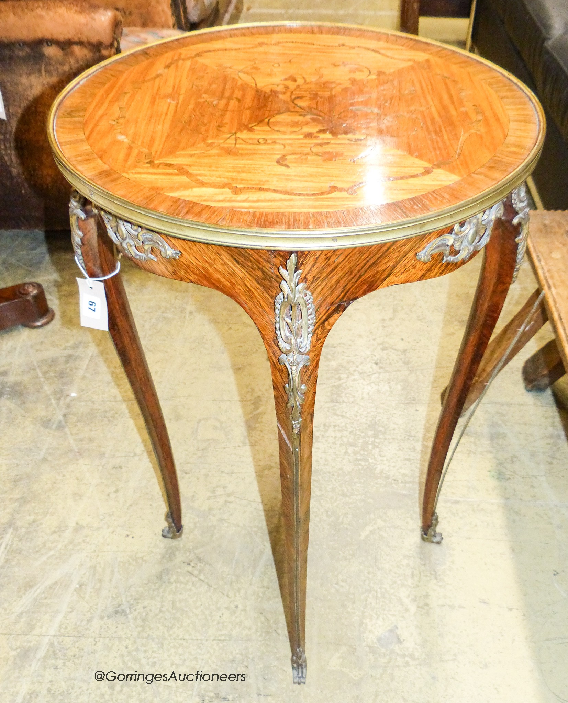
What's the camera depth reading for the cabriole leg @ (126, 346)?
1.29m
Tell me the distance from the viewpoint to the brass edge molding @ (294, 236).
0.97m
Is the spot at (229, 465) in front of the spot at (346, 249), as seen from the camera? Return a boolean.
False
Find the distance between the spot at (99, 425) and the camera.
1.72m
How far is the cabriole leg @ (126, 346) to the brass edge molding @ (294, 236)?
0.40m
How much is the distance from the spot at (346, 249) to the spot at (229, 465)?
0.72m
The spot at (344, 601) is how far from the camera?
1.42m
